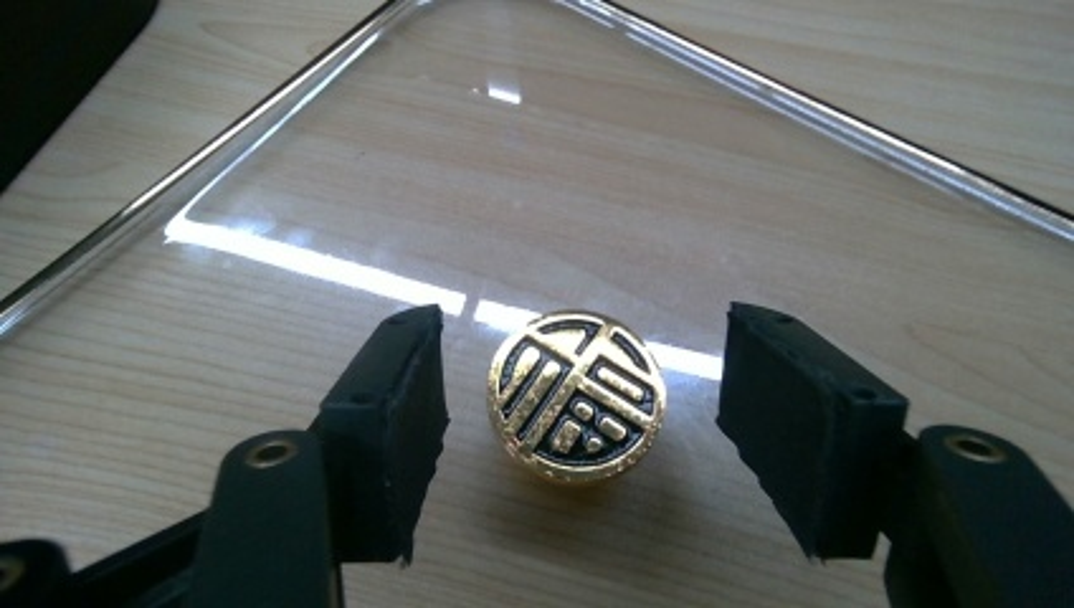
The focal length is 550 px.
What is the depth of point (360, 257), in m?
0.147
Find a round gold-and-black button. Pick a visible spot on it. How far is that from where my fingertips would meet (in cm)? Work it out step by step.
Where the fingertips would meet: at (579, 335), depth ≈ 11.2 cm
Round gold-and-black button: at (576, 393), depth ≈ 10.3 cm
Forward = object depth - fingertip depth = 10.3 - 11.2 = -0.9 cm
Right of the fingertips ≈ -0.1 cm
Down from the fingertips ≈ 1.0 cm
Straight-line distance = sqrt(forward^2 + right^2 + down^2) = sqrt((-0.9)^2 + (-0.1)^2 + 1.0^2) = 1.3 cm
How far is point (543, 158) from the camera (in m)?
0.164
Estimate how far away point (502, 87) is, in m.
0.176
